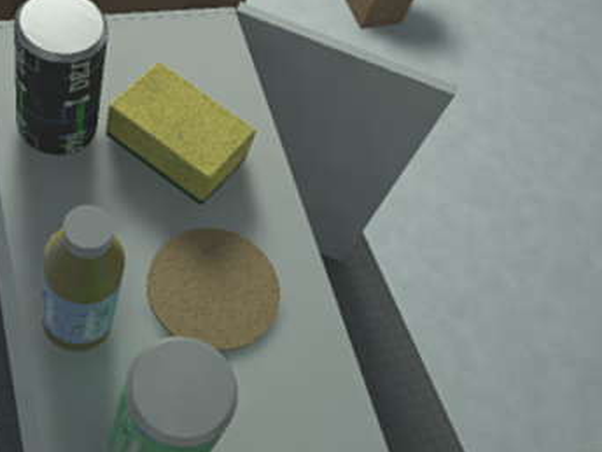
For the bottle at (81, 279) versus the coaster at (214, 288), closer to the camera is the bottle.
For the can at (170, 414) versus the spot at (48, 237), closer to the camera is the can at (170, 414).
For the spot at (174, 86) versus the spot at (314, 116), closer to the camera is the spot at (174, 86).
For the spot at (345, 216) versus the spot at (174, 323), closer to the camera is the spot at (174, 323).
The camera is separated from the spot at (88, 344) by 0.590 meters.
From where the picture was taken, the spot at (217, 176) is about 0.670 meters away.
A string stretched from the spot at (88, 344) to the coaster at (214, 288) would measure 0.109 meters.
